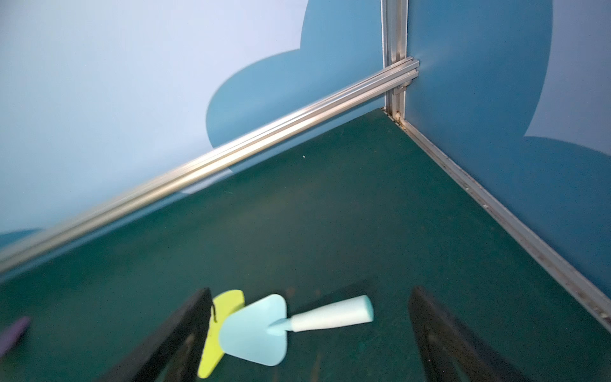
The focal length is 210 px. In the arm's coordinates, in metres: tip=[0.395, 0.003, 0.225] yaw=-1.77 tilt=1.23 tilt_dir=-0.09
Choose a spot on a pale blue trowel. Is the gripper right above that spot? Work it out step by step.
Pale blue trowel: pixel (253, 330)
Going straight down, the gripper lands at: (361, 350)
Gap right in the picture ≈ -0.137 m
Gap up in the picture ≈ 0.024 m
Picture right, in the arm's axes = (cos(yaw), sin(yaw)) = (cos(-1.77), sin(-1.77)) = (-0.198, -0.980)
Picture up, in the arm's axes = (-sin(yaw), cos(yaw)) = (0.980, -0.198)
Move = gap right × picture right + gap up × picture up = -0.137 × (-0.198, -0.980) + 0.024 × (0.980, -0.198) = (0.051, 0.130) m
Target = tip + move = (0.395, 0.003) + (0.051, 0.130) = (0.446, 0.133) m
Length of the move = √(0.051² + 0.130²) = 0.140 m
Lined up (within 0.02 m)? 0.140 ≥ 0.02, so no
